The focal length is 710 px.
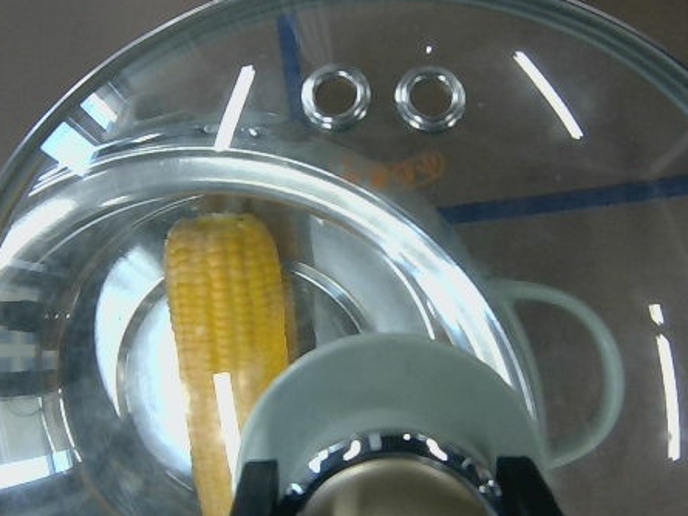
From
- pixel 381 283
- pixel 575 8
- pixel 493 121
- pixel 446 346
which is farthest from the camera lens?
pixel 493 121

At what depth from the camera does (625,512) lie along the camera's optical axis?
1.169 ft

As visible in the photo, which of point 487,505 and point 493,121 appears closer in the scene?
point 487,505

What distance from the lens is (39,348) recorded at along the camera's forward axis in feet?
0.763

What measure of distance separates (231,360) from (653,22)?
267 millimetres

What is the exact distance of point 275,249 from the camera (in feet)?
0.995

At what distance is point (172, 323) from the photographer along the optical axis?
29.4cm

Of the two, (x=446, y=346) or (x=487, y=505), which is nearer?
(x=487, y=505)

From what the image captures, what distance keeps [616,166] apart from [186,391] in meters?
0.224

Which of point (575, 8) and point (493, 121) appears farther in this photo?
point (493, 121)

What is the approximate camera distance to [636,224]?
34.8 centimetres

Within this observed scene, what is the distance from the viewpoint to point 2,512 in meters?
0.210

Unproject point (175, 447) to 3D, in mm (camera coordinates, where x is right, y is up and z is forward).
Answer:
(-71, -79, 302)

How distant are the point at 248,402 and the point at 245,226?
0.073 m

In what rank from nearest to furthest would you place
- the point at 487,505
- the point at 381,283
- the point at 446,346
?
the point at 487,505
the point at 446,346
the point at 381,283

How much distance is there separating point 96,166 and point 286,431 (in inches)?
3.77

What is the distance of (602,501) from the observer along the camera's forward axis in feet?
1.182

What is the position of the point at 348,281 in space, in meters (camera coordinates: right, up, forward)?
(0.002, -0.010, 0.304)

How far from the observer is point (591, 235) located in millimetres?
359

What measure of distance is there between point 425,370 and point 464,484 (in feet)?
0.090

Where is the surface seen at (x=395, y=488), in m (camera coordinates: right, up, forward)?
(0.009, -0.042, 0.133)

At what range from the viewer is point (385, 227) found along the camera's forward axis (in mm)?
253
